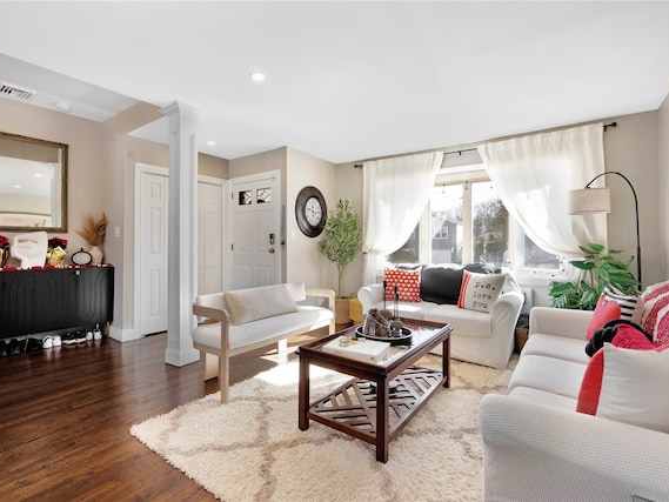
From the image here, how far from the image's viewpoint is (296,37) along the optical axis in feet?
6.66

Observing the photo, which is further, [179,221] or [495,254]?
[495,254]

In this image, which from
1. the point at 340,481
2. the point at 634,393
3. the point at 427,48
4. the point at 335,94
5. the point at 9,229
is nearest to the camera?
the point at 634,393

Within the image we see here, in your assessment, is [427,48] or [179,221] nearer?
[427,48]

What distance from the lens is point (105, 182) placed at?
404 cm

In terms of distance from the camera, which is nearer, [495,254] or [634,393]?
[634,393]

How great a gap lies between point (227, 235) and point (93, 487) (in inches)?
149

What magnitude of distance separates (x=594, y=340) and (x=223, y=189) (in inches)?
181

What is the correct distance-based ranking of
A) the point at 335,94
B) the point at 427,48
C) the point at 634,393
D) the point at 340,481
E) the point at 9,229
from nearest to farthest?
the point at 634,393 → the point at 340,481 → the point at 427,48 → the point at 335,94 → the point at 9,229

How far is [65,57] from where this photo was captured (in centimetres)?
218

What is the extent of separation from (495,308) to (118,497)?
296 centimetres

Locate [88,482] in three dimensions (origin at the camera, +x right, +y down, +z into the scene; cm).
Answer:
(-112, 106, 149)

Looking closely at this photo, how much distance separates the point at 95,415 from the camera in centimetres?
208

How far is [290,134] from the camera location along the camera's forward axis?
385cm

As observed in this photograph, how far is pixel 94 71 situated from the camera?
2366 millimetres

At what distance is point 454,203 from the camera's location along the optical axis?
4.51 meters

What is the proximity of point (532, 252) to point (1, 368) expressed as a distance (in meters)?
5.43

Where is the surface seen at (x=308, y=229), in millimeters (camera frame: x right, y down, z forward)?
(-363, -289, 4598)

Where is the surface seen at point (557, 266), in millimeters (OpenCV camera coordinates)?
(2446, 168, 3825)

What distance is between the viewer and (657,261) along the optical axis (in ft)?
10.6

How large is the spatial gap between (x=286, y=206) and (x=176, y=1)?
2.68 meters

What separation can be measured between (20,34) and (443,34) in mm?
2541

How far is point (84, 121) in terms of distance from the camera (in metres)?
3.99
